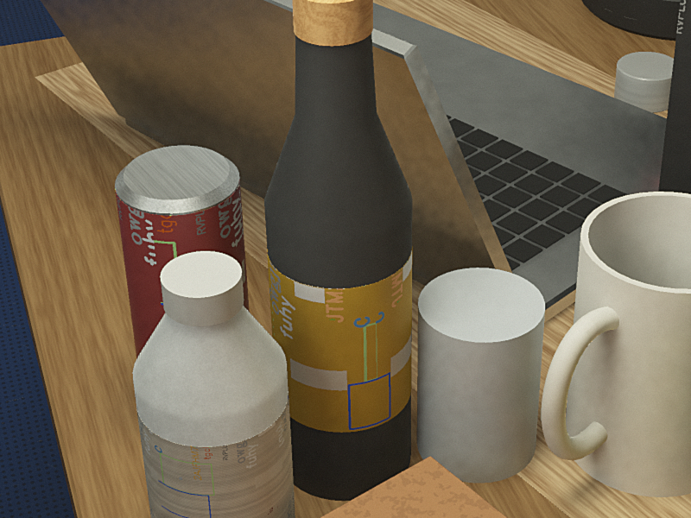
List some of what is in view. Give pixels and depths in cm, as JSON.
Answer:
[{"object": "cylinder", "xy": [479, 372], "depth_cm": 62.3}, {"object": "laptop", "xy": [488, 97], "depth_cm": 93.1}]

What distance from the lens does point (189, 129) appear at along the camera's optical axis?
85.4 centimetres

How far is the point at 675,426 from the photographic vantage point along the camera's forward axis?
62.6cm

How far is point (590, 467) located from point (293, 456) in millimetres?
133

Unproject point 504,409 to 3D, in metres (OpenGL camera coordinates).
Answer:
(0.069, -0.065, -0.637)

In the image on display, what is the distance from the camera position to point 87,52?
873 mm

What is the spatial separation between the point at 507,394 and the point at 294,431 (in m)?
0.093

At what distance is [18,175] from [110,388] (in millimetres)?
220

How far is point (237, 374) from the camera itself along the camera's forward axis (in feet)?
1.795

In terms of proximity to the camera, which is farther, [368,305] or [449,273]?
[449,273]

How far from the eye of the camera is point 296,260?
0.585m

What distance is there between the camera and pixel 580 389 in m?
0.647

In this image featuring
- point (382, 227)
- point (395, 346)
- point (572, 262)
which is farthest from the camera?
point (572, 262)

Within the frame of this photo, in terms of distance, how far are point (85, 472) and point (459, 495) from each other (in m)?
0.178

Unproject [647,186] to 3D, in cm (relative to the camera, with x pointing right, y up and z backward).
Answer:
(17.2, 4.2, -84.0)

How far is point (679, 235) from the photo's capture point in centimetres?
65.7

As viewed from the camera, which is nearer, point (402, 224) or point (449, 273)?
point (402, 224)

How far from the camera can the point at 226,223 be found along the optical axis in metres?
0.622
